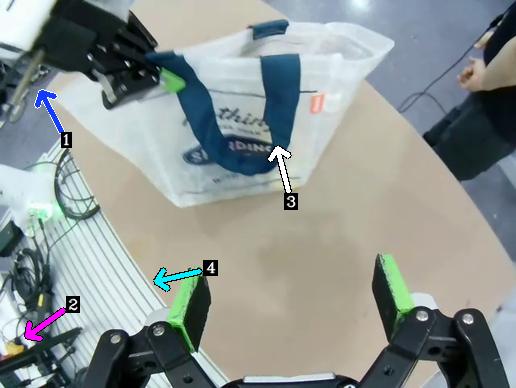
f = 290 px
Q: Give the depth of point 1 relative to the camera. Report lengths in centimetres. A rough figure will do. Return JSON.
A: {"answer_cm": 155}
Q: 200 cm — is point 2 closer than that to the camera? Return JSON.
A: {"answer": true}
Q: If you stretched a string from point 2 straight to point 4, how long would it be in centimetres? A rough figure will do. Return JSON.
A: {"answer_cm": 56}
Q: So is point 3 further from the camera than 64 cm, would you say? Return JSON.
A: {"answer": false}
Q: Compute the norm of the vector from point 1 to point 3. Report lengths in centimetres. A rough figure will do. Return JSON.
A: {"answer_cm": 207}
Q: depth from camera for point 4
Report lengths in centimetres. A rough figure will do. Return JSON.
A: {"answer_cm": 53}
